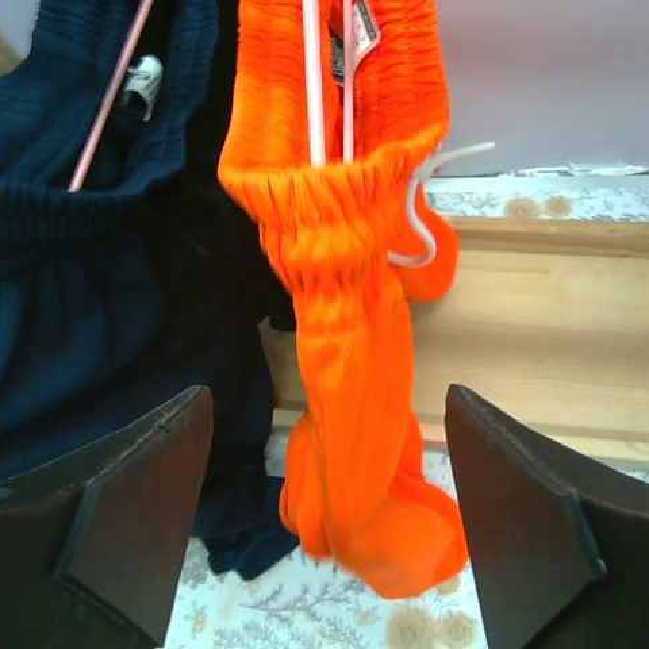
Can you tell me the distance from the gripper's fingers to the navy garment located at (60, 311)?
Something like 6.0 inches.
